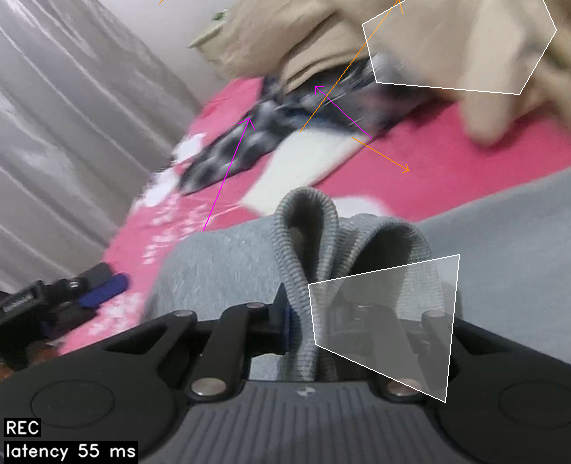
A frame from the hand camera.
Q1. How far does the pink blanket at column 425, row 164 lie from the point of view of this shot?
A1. Relative to the camera, the pink blanket at column 425, row 164 sits at a depth of 250 mm.

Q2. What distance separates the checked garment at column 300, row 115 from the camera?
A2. The checked garment at column 300, row 115 sits 355 mm from the camera.

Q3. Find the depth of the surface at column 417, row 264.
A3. The surface at column 417, row 264 has a depth from the camera of 115 mm.

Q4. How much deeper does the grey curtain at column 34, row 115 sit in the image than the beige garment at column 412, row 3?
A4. Relative to the beige garment at column 412, row 3, the grey curtain at column 34, row 115 is further back by 802 mm.

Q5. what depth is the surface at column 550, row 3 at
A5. The surface at column 550, row 3 lies at roughly 124 mm from the camera.

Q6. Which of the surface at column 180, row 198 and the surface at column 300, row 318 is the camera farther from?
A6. Of the surface at column 180, row 198 and the surface at column 300, row 318, the one with the larger depth is the surface at column 180, row 198.

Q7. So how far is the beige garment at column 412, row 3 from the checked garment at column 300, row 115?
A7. The direct distance between the beige garment at column 412, row 3 and the checked garment at column 300, row 115 works out to 185 mm.

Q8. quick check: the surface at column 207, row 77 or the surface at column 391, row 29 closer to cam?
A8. Looking at the surface at column 207, row 77 and the surface at column 391, row 29, what sits nearer the lens is the surface at column 391, row 29.

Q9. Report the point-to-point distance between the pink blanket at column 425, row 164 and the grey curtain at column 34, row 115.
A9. From the pink blanket at column 425, row 164 to the grey curtain at column 34, row 115 it is 1416 mm.

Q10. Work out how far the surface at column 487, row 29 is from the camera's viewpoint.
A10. From where the picture was taken, the surface at column 487, row 29 is about 173 mm away.

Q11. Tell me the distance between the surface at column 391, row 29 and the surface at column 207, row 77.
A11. distance from the surface at column 391, row 29 to the surface at column 207, row 77 is roughly 1541 mm

